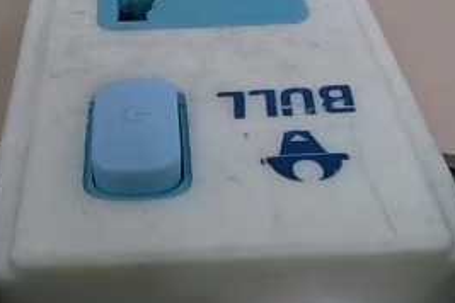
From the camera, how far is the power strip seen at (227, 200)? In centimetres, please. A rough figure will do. approximately 7 cm
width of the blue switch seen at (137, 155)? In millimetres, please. approximately 11 mm
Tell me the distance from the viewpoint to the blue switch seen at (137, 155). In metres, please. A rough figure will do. approximately 0.07 m
